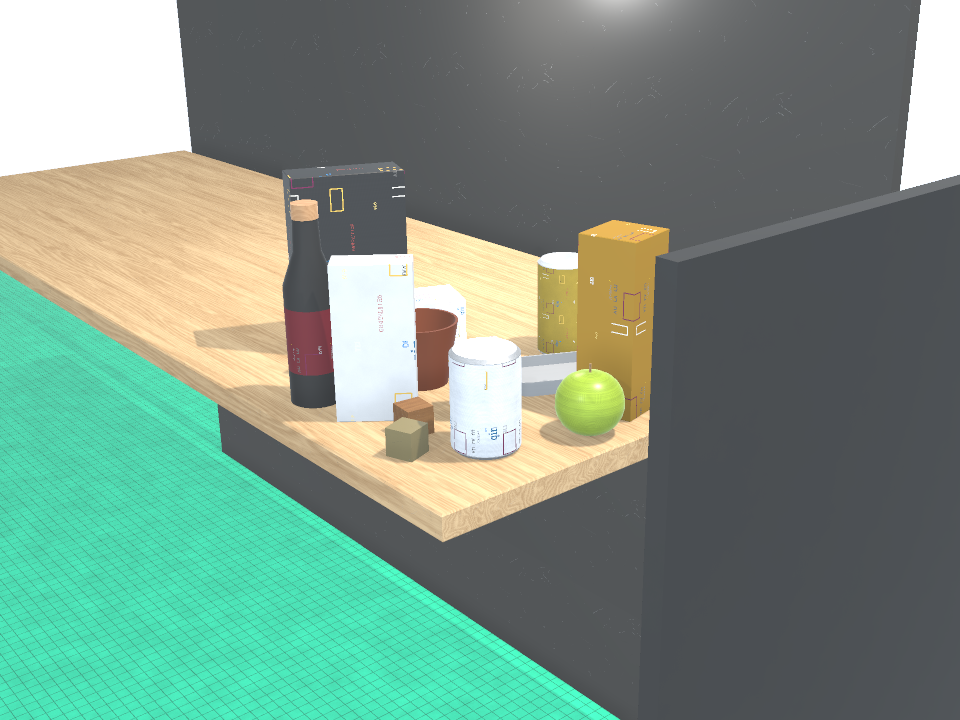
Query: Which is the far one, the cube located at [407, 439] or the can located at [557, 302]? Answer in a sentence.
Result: Of the cube located at [407, 439] and the can located at [557, 302], the one sitting further away is the can.
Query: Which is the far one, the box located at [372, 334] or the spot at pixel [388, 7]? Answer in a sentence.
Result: Of the box located at [372, 334] and the spot at pixel [388, 7], the one sitting further away is the spot at pixel [388, 7].
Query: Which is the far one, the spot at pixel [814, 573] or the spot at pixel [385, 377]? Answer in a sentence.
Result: Of the spot at pixel [814, 573] and the spot at pixel [385, 377], the one sitting further away is the spot at pixel [385, 377].
